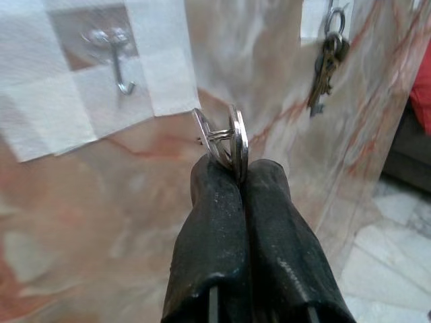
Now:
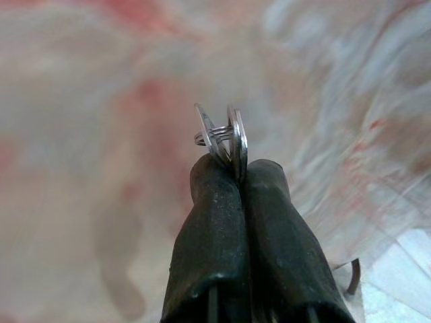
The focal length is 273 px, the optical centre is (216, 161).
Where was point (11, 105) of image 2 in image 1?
out of view
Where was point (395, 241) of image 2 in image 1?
[354, 245]
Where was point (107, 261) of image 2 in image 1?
out of view
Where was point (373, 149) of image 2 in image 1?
hidden
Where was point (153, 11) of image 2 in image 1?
[29, 309]
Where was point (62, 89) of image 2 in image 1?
out of view
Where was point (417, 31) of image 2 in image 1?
hidden
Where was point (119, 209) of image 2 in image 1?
out of view
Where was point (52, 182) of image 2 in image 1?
out of view
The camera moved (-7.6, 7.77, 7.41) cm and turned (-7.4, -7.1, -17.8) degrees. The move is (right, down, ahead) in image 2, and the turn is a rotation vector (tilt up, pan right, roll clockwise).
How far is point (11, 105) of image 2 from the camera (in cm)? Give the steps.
Same point in image 1: out of view, so can't triangulate
Depth: about 8.8 cm
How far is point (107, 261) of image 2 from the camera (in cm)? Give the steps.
Same point in image 1: out of view, so can't triangulate
Depth: about 16.7 cm
